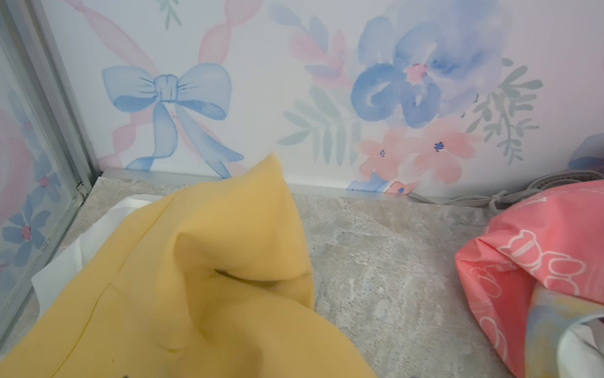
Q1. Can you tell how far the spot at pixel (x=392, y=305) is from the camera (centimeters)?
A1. Around 30.8 centimeters.

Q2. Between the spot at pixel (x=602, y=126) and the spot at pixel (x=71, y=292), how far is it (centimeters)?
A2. Around 57.2 centimeters.

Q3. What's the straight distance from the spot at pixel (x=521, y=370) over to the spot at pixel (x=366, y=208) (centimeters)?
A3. Around 20.1 centimeters.

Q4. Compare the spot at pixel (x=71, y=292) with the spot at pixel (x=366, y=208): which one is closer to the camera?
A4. The spot at pixel (x=71, y=292).

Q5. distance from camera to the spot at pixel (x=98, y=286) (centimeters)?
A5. Around 20.9 centimeters.

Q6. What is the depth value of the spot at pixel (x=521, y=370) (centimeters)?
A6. Around 26.9 centimeters.

